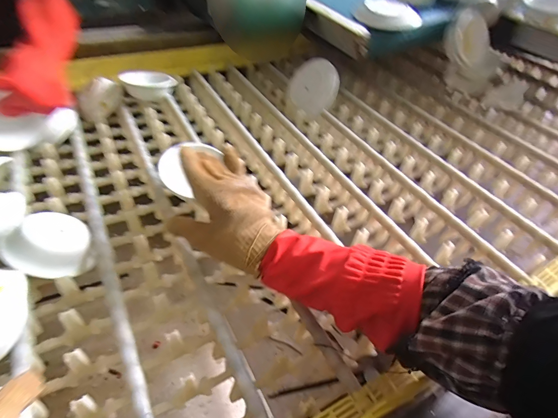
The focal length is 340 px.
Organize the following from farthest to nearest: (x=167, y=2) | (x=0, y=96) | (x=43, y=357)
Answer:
1. (x=167, y=2)
2. (x=0, y=96)
3. (x=43, y=357)

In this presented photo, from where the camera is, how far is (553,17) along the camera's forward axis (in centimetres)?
73.1

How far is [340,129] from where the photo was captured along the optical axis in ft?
2.47

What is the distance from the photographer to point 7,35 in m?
0.80

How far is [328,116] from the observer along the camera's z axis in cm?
77.2

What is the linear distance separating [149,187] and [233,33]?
0.54m

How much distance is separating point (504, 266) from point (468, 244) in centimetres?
5.7

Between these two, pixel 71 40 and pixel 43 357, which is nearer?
pixel 43 357

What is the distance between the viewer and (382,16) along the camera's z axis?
0.76 metres

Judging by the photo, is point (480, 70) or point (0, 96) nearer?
point (0, 96)

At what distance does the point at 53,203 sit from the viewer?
0.52 m

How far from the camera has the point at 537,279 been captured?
0.47 metres

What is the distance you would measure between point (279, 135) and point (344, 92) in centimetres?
21.8

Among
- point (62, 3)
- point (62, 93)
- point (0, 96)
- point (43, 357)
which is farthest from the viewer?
point (62, 3)

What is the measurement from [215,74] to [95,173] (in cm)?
42.1

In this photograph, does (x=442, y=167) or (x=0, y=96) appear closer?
(x=0, y=96)

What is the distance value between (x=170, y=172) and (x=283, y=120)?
0.32m

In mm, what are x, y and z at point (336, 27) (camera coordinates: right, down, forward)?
(131, -412, 761)

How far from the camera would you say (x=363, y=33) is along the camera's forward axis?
734 mm

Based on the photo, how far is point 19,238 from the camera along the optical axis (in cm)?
42.8

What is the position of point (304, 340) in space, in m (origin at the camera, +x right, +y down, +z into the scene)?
(0.033, 0.171, 0.434)

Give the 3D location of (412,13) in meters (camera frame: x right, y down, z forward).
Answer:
(0.302, -0.444, 0.761)

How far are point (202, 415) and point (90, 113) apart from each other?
64.5cm
